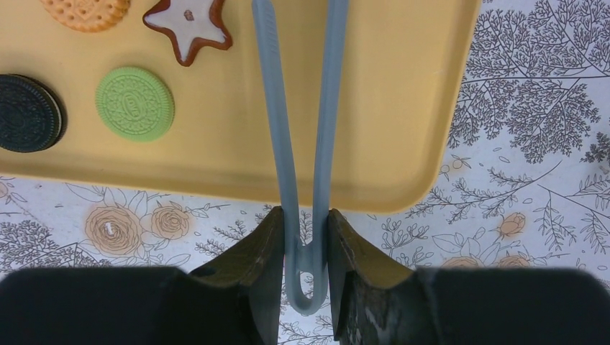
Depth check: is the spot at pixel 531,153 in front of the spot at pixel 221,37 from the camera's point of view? No
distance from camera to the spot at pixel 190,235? The depth is 0.223 m.
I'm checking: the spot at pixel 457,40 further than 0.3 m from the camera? No
